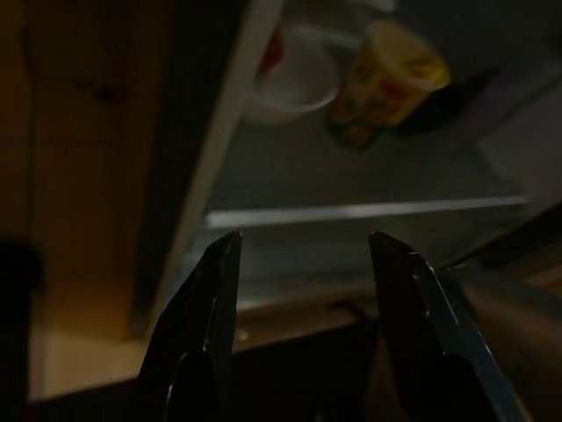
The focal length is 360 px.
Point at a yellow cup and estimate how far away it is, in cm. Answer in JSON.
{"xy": [397, 69], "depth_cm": 30.9}
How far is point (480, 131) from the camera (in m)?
0.53
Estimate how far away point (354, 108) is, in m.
0.35
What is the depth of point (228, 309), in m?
0.09
